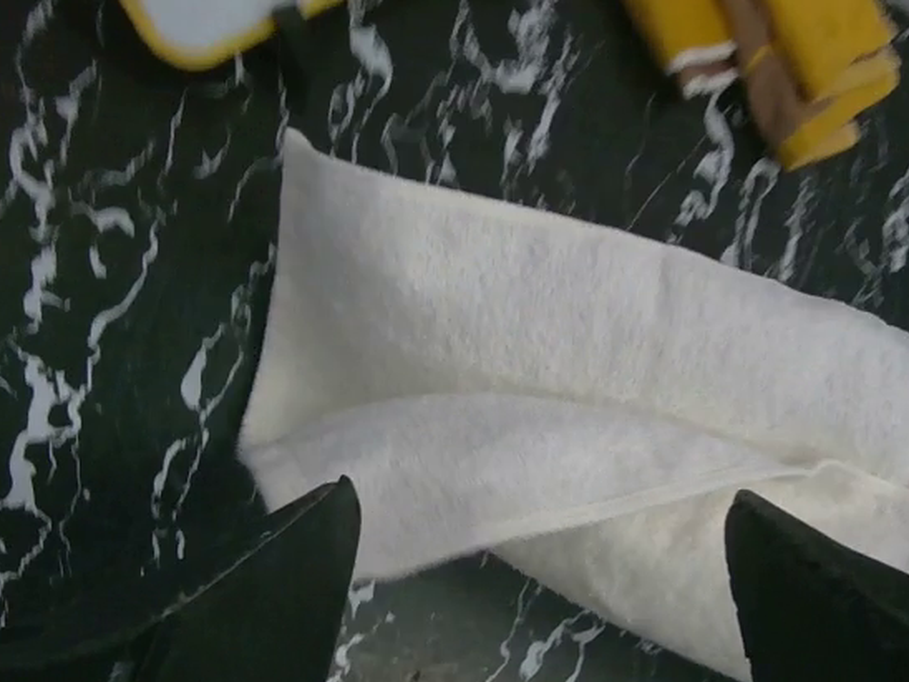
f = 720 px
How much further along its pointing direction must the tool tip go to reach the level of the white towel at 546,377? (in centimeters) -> Still 10.3 cm.
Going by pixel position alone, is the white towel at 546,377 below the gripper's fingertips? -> No.
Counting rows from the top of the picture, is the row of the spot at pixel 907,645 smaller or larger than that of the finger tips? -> The row number is larger for the spot at pixel 907,645.
